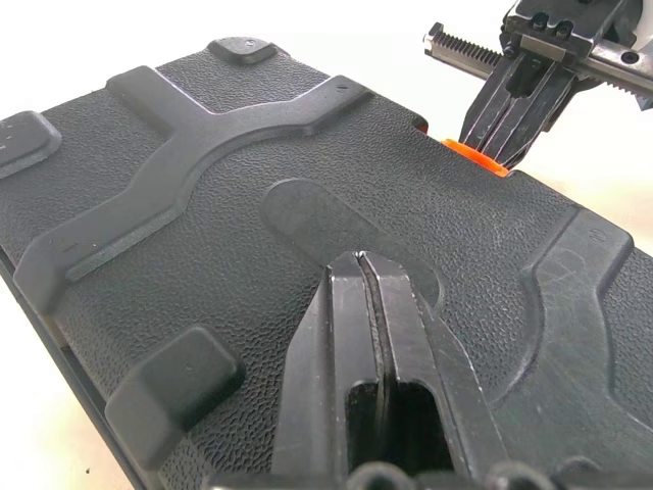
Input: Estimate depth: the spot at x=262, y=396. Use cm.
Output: 10.5
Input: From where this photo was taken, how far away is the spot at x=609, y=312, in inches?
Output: 4.8
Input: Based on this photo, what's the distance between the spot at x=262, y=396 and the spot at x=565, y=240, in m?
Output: 0.121
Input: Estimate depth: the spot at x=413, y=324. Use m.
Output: 0.070
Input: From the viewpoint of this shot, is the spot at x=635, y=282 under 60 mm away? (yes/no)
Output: no
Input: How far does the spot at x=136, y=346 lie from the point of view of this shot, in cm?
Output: 10.1
